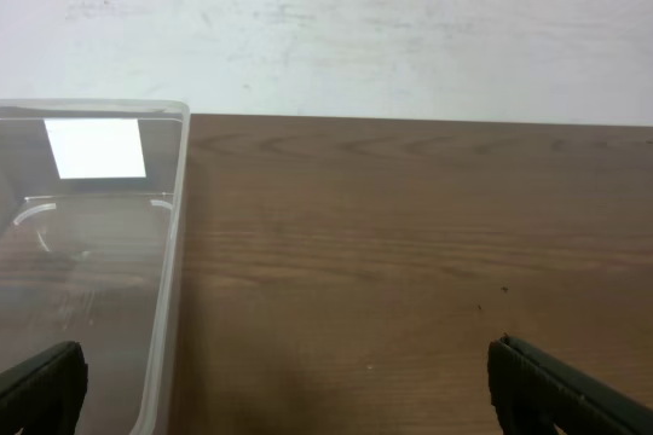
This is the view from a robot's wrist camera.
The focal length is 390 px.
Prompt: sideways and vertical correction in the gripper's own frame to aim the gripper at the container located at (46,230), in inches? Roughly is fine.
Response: 9 to the left and 4 down

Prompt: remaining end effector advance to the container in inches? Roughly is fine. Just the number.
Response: 10

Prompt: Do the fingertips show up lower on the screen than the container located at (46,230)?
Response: yes

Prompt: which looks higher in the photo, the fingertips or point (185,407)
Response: the fingertips

